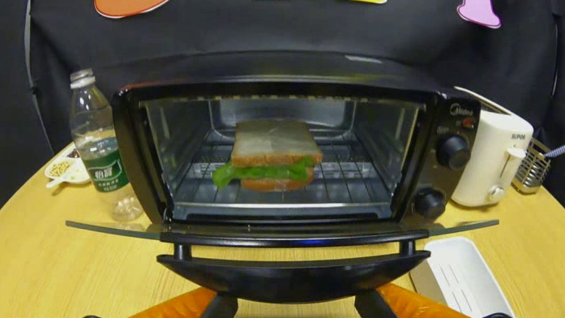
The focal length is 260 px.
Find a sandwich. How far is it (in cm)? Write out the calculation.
Location: (273, 155)
Edge pixels: (230, 156), (322, 156)
Apparent span = 322 - 230 = 92 px
Actual span: about 9.5 cm
Distance from the camera = focal length * actual span / apparent span = 260 * 9.5 / 92 = 26.8 cm
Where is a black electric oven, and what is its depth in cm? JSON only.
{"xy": [441, 118], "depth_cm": 19.1}
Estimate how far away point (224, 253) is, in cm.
25.2
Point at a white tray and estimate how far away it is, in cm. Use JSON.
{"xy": [461, 276], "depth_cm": 22.1}
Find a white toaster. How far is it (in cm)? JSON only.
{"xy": [494, 155], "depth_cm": 26.0}
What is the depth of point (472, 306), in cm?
18.7
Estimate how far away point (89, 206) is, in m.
0.285
